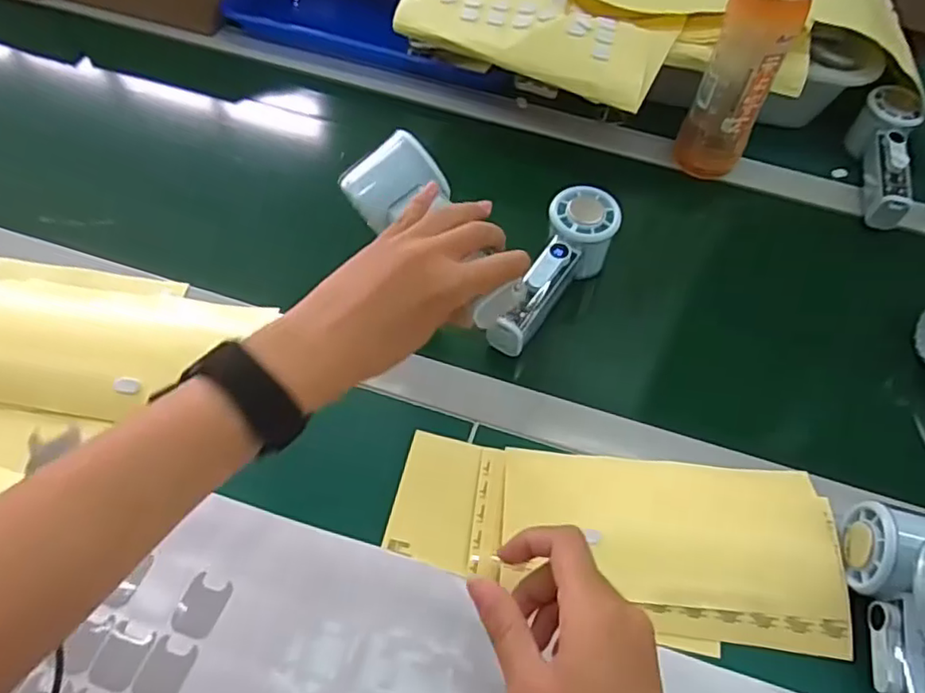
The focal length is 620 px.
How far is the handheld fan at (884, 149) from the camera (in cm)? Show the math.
Edge pixels: (891, 85), (869, 228)
True size ≈ 14.5 cm
Apparent size = sqrt((891 - 869)^2 + (228 - 85)^2) = 145 px
Depth = focal length * true size / apparent size = 620 * 14.5 / 145 = 62.0 cm
